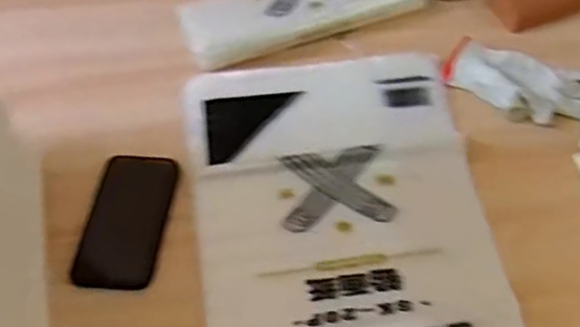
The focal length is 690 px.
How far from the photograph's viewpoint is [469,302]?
0.622 meters

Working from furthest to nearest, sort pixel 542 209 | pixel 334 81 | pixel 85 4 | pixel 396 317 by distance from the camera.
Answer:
pixel 85 4, pixel 334 81, pixel 542 209, pixel 396 317

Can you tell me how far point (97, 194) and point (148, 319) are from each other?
0.488 ft

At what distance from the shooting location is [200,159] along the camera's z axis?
725 mm

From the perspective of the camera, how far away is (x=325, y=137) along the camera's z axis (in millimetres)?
736

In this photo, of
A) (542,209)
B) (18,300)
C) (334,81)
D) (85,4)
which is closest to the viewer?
(18,300)

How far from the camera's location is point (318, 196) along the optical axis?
69.9cm

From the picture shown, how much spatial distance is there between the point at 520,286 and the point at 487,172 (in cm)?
13.1

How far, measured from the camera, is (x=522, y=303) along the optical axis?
649 millimetres

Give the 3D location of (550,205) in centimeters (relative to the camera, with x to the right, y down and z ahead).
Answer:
(26.9, 4.4, 69.0)

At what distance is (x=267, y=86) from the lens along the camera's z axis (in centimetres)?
78.5

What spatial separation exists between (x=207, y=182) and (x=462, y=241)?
0.861 ft

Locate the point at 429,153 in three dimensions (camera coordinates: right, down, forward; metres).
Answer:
(0.147, -0.010, 0.714)

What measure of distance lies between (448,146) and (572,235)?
15.5 centimetres

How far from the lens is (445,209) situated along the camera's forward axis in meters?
0.678

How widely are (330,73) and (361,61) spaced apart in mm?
44

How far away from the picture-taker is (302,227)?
0.679m

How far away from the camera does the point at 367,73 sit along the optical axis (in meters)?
0.789

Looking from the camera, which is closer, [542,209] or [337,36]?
[542,209]

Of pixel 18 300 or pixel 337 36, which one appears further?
pixel 337 36

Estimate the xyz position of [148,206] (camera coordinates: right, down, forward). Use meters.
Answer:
(-0.140, 0.044, 0.701)

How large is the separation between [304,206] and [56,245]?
0.785 feet

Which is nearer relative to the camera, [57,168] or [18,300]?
[18,300]
